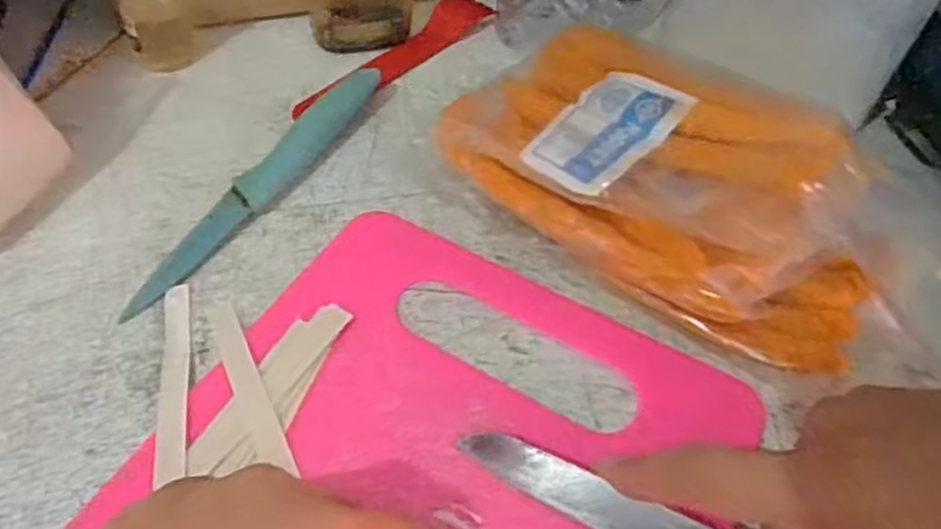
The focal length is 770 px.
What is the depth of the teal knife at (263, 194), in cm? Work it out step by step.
Edge pixels: (122, 322), (377, 69)
Real size across the line of sight ≈ 17.5 cm
Size in pixels = √((377 − 122)² + (322 − 69)²) = 359 px
Depth = focal length × real size ÷ size in pixels = 770 × 17.5 ÷ 359 = 37.5 cm
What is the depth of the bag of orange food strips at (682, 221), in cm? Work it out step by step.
Edge pixels: (442, 113), (873, 291)
Real size across the line of sight ≈ 20.6 cm
Size in pixels = √((873 − 442)² + (291 − 113)²) = 466 px
Depth = focal length × real size ÷ size in pixels = 770 × 20.6 ÷ 466 = 34.0 cm
